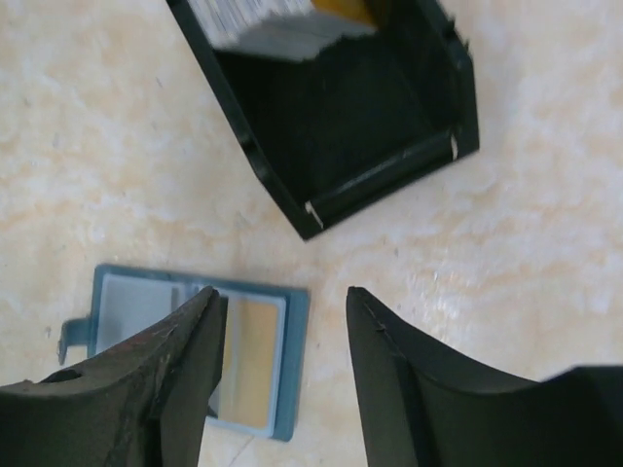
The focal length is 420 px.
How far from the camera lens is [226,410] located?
28.4cm

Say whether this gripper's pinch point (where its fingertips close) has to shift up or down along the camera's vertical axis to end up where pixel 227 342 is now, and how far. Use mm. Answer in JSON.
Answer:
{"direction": "down", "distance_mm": 53}

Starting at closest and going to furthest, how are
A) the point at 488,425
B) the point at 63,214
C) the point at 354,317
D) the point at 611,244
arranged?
1. the point at 488,425
2. the point at 354,317
3. the point at 611,244
4. the point at 63,214

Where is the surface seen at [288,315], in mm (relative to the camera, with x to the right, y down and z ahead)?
(-16, 55, 281)

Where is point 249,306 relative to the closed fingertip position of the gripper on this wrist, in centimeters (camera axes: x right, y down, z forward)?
(-3.2, 2.8, 13.1)

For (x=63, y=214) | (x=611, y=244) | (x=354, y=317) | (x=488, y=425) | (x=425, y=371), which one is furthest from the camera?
(x=63, y=214)

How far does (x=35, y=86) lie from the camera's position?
0.309 meters

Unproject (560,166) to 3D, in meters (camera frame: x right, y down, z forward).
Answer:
(0.162, -0.043, 0.278)

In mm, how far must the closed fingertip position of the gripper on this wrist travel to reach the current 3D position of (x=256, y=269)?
150

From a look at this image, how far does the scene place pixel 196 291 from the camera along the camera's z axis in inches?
11.58

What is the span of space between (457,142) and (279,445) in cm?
23.4

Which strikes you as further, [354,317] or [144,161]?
[144,161]

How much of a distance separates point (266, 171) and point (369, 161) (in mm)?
96

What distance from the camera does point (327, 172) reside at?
0.290 m

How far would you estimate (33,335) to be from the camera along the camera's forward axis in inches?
12.24

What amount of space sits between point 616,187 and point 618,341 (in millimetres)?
100

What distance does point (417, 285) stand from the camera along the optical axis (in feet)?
0.940

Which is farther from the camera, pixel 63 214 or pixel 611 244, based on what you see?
pixel 63 214

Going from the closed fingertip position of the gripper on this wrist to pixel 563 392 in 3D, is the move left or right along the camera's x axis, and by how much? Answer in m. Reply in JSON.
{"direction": "right", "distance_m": 0.033}

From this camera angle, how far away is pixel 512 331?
11.08 inches

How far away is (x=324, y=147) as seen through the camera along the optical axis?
0.290m

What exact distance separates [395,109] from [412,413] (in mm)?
242

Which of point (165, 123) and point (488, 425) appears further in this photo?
point (165, 123)

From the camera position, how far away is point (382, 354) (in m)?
0.100

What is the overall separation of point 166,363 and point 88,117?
0.282 meters

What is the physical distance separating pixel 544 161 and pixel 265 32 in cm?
19.5

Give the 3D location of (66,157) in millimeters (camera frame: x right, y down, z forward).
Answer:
(-184, -57, 307)
